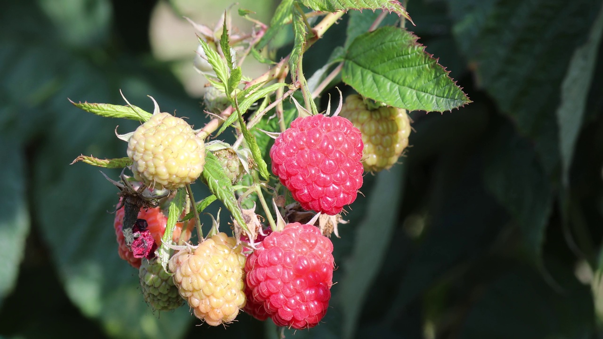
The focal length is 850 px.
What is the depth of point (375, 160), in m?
0.20
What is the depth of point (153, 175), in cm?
16.6
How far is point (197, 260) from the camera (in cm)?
17.5
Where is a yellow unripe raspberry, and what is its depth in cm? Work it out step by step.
Pixel: (211, 278)
Endpoints: (206, 240), (219, 323)
Apparent size = √((219 − 206)² + (323 − 240)²) = 84 px
Real size ≈ 1.8 cm
Depth = focal length × real size ÷ apparent size = 850 × 1.8 ÷ 84 = 18.2 cm
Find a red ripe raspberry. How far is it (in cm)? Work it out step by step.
Pixel: (292, 276)
Endpoints: (290, 326), (294, 222)
Apparent size = √((294 − 290)² + (326 − 222)²) = 104 px
Real size ≈ 2.2 cm
Depth = focal length × real size ÷ apparent size = 850 × 2.2 ÷ 104 = 18.0 cm
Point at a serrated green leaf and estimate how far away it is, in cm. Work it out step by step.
Pixel: (399, 72)
Endpoints: (348, 49), (468, 102)
Apparent size = √((468 − 348)² + (102 − 49)²) = 131 px
Real size ≈ 2.9 cm
Depth = focal length × real size ÷ apparent size = 850 × 2.9 ÷ 131 = 18.8 cm
